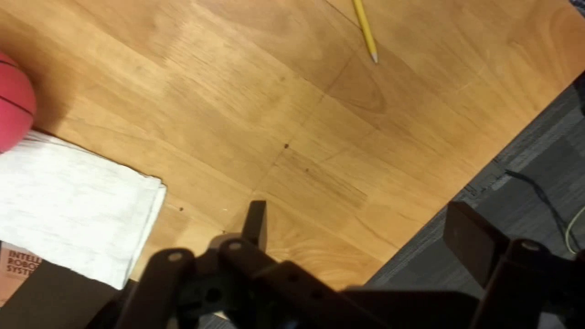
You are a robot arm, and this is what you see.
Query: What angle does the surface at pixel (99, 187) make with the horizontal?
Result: 2 degrees
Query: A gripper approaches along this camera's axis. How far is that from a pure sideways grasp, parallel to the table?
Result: 64 degrees
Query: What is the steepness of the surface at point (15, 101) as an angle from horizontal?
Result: 88 degrees
